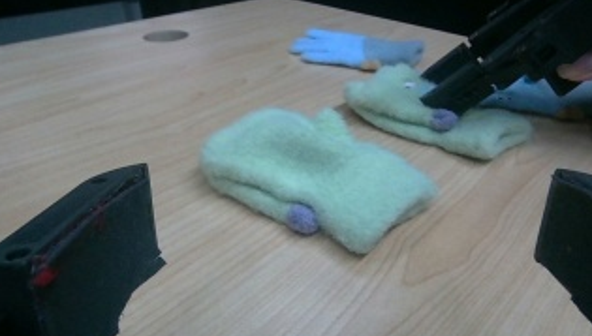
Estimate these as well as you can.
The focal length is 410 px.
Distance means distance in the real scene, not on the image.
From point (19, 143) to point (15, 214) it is 8cm.
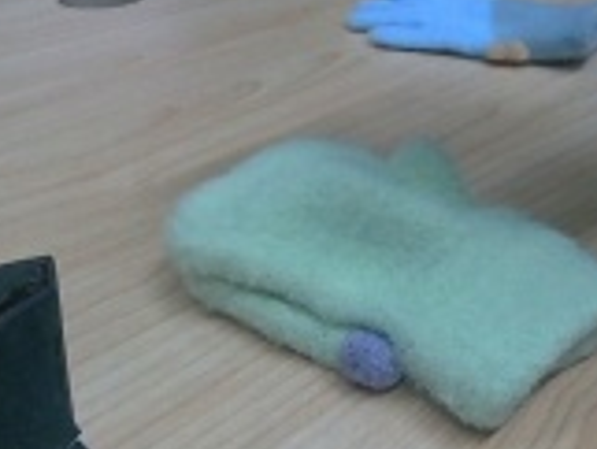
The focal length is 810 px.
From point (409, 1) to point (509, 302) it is 27cm.
